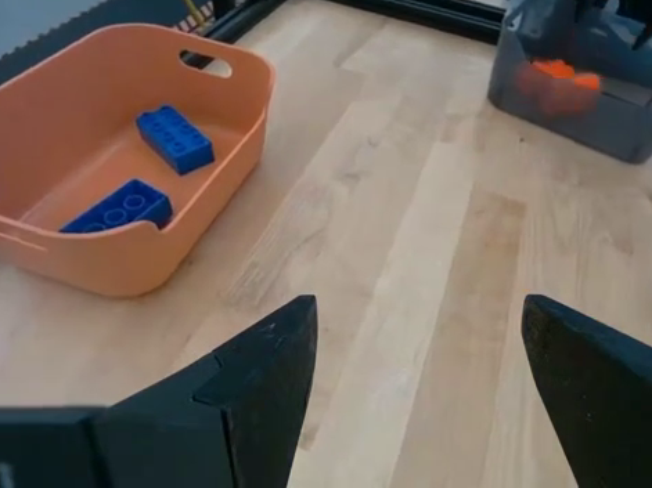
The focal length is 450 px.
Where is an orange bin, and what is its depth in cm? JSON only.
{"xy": [100, 172], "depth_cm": 34.9}
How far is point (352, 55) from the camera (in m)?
0.51
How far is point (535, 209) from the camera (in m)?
0.39
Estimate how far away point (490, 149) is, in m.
0.43
